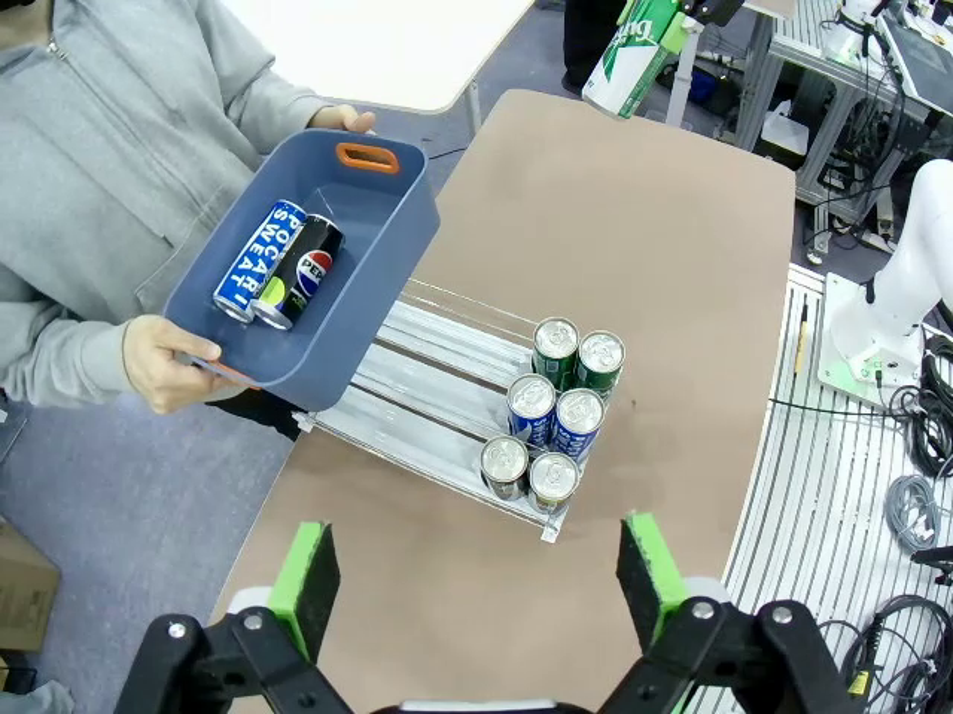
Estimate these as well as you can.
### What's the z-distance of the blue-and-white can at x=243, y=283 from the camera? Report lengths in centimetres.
50.5 cm.

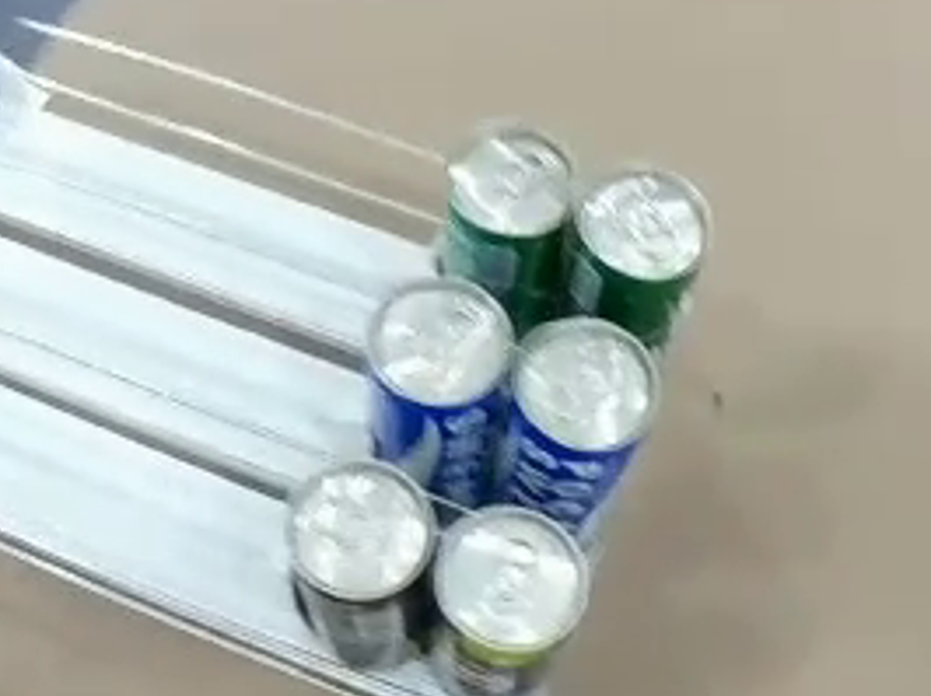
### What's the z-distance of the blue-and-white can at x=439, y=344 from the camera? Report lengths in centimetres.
44.6 cm.

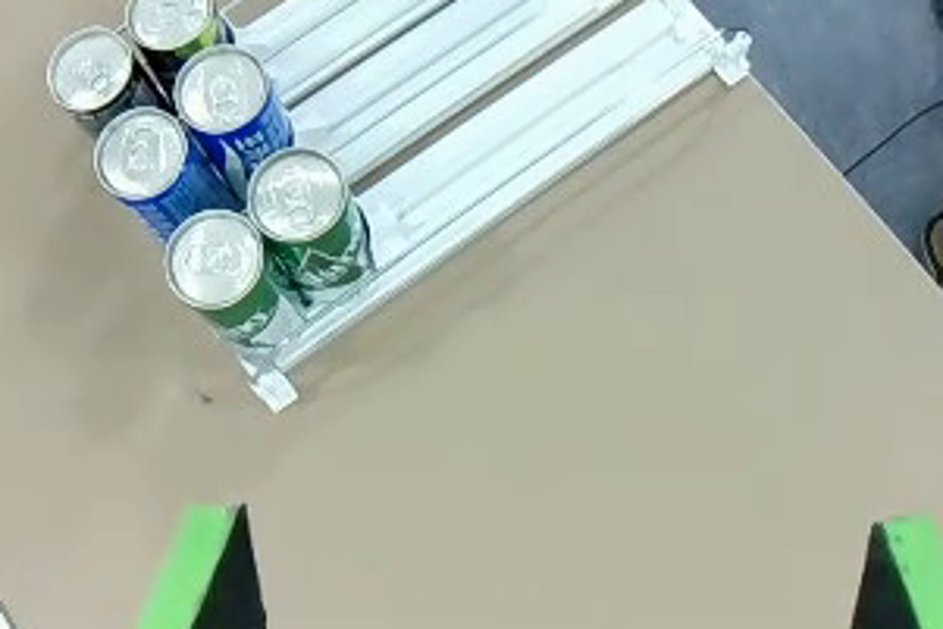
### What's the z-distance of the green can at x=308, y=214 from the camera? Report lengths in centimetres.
56.1 cm.

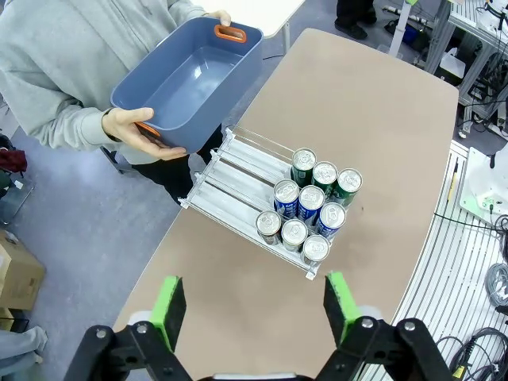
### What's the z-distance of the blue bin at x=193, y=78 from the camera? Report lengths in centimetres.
58.4 cm.

